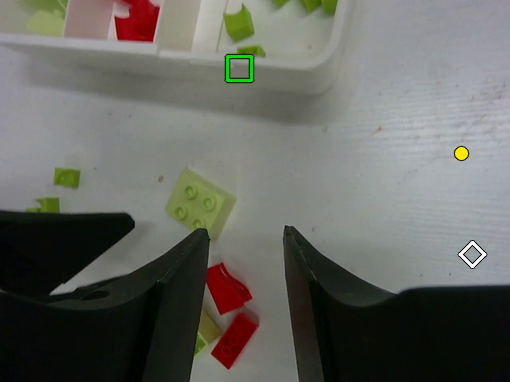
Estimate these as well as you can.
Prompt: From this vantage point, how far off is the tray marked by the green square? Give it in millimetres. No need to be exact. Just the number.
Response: 173

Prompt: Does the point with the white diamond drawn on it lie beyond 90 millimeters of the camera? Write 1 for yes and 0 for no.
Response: 1

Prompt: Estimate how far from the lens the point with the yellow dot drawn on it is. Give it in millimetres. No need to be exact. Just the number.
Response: 173

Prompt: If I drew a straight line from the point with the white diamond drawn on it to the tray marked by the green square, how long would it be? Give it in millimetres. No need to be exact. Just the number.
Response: 163

